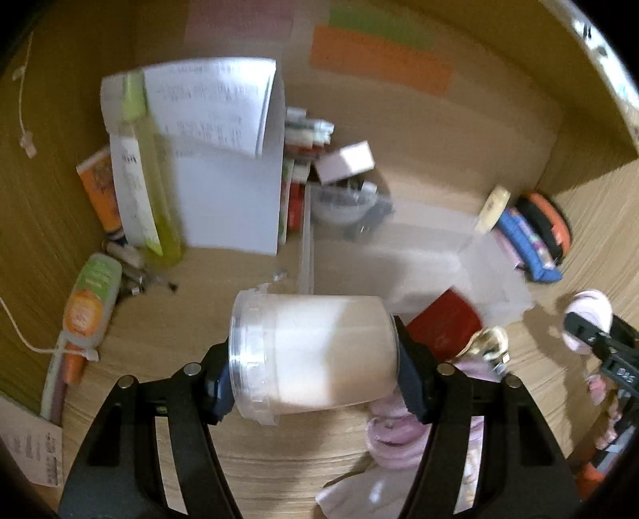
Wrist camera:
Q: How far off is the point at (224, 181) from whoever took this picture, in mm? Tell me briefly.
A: The point at (224, 181) appears at a camera distance of 243 mm.
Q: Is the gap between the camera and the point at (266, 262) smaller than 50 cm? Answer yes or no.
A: yes
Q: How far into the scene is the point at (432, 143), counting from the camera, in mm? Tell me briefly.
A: The point at (432, 143) lies at roughly 352 mm from the camera.
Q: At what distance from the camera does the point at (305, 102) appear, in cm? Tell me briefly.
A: In this image, the depth of the point at (305, 102) is roughly 29.8 cm.
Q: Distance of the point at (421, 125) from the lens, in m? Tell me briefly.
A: The point at (421, 125) appears at a camera distance of 0.330 m.
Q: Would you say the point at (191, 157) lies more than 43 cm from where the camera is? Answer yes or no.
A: no
